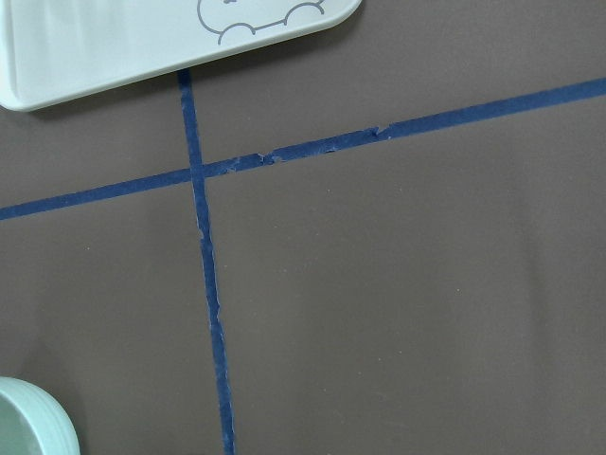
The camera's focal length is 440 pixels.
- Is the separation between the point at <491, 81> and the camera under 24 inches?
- Yes
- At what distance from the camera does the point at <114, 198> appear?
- 13.2 inches
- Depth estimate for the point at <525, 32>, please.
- 10.5 inches
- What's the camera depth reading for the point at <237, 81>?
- 12.4 inches
